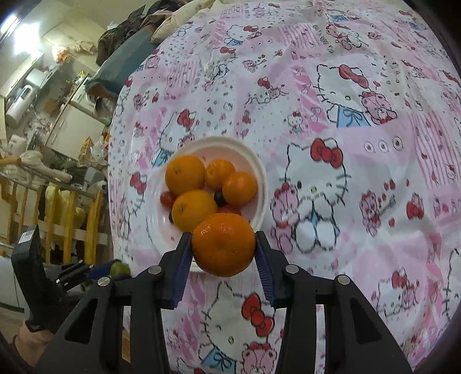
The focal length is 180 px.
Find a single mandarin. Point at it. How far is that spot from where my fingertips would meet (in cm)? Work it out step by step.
Where the fingertips would meet: at (224, 240), depth ≈ 12.9 cm
Single mandarin: at (223, 244), depth ≈ 9.9 cm
Ahead = object depth - fingertip depth = 9.9 - 12.9 = -3.0 cm
Right of the fingertips ≈ -0.1 cm
Down from the fingertips ≈ -0.6 cm
Distance = sqrt(ahead^2 + right^2 + down^2) = sqrt((-3.0)^2 + (-0.1)^2 + (-0.6)^2) = 3.1 cm
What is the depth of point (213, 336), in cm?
17.7
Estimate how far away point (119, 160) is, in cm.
41.7
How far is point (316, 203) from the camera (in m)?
0.17
